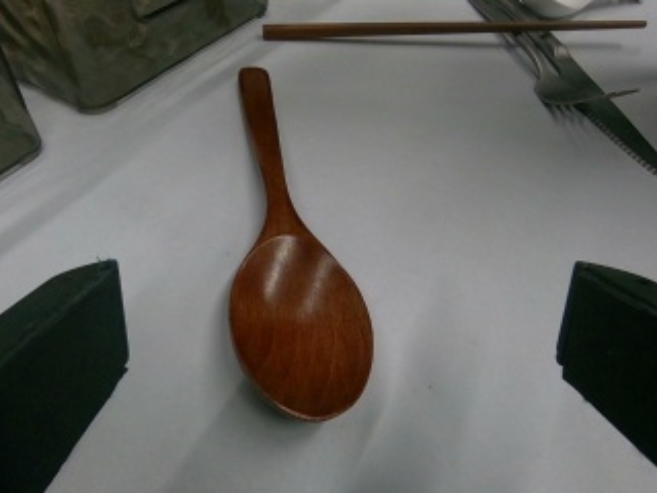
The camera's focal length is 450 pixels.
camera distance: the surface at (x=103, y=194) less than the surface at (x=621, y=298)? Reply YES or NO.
NO
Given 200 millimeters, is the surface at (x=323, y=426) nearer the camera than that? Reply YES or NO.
YES
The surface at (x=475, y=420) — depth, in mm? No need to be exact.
134 millimeters
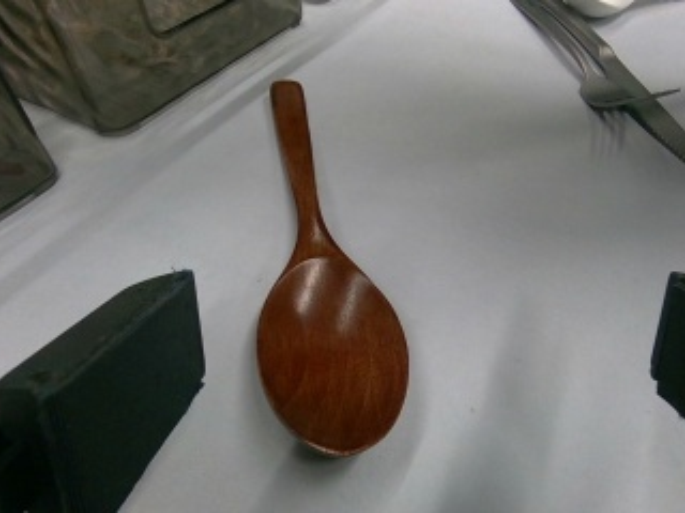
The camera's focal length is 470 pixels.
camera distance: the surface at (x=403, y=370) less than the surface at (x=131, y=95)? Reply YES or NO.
YES
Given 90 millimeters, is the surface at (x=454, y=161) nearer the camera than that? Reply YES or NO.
NO
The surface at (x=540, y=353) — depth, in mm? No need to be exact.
144 millimeters
